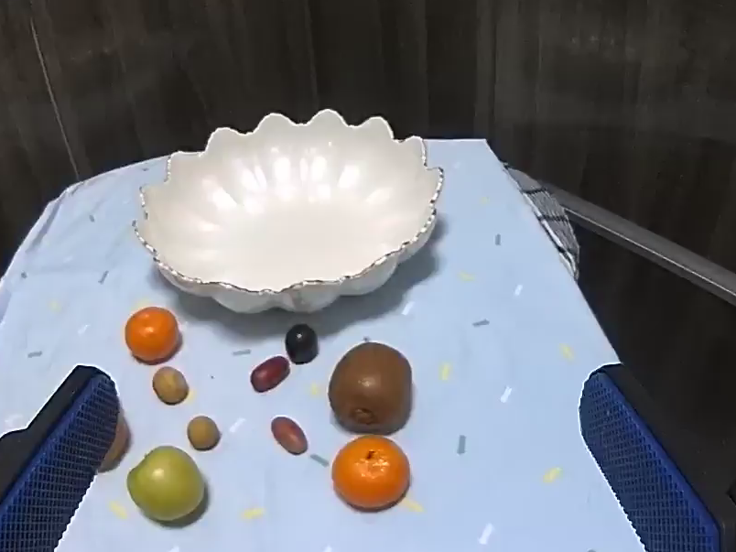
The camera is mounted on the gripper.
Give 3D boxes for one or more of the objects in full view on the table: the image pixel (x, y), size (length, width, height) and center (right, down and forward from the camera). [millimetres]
1. green apple: [167, 484], [44, 36, 40], [-122, 141, 326] mm

